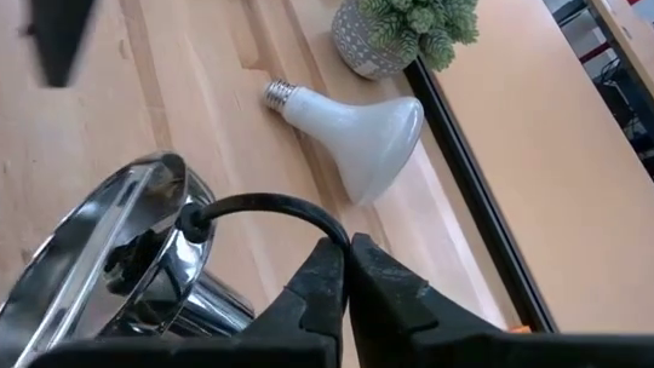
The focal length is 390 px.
pixel of the white lightbulb - (351, 126)
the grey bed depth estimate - not in view
the spot at (423, 203) range from camera - 15.8 inches
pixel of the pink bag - not visible
